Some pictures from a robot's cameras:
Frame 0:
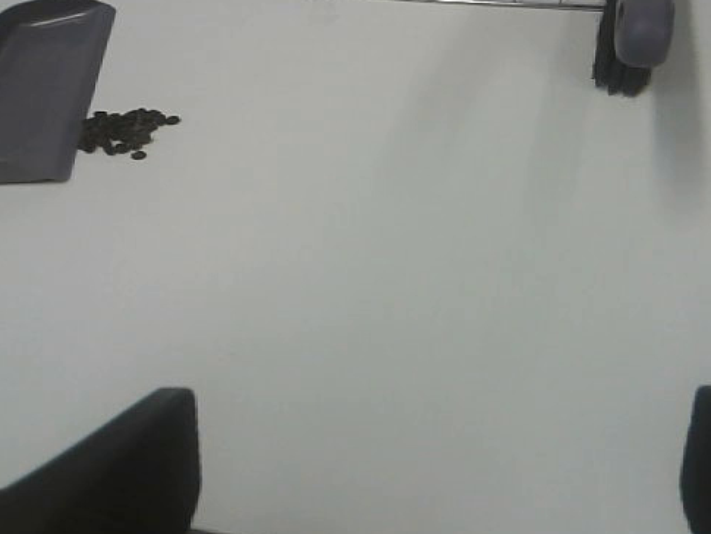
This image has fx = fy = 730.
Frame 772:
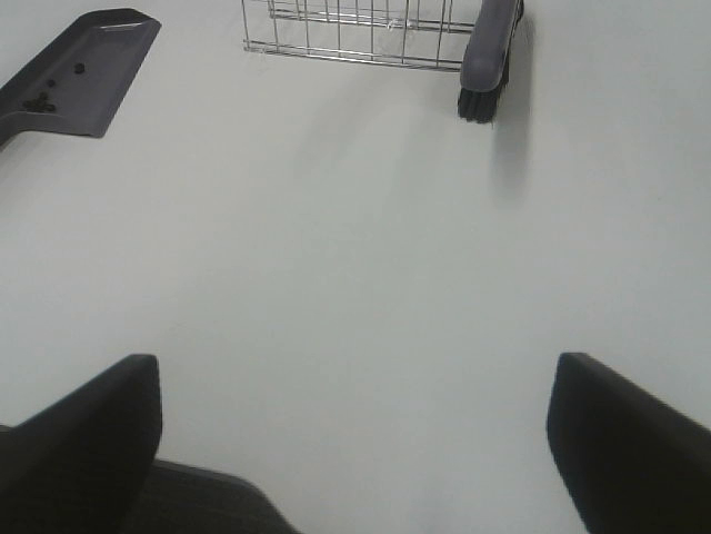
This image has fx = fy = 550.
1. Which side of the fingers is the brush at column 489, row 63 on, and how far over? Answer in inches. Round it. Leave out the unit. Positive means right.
+4
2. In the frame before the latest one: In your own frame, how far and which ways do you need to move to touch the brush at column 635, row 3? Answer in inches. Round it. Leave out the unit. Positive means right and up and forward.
[+4, +2, +11]
